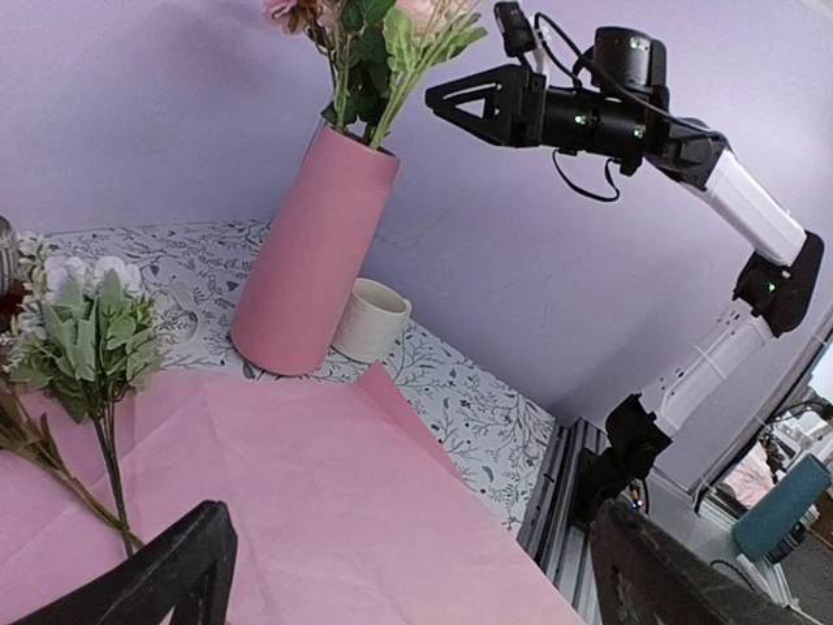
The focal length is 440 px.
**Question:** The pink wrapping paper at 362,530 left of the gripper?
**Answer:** yes

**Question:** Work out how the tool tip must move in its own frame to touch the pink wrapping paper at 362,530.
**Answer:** left by 0.045 metres; down by 0.245 metres; forward by 0.175 metres

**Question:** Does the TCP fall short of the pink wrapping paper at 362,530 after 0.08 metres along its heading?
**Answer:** yes

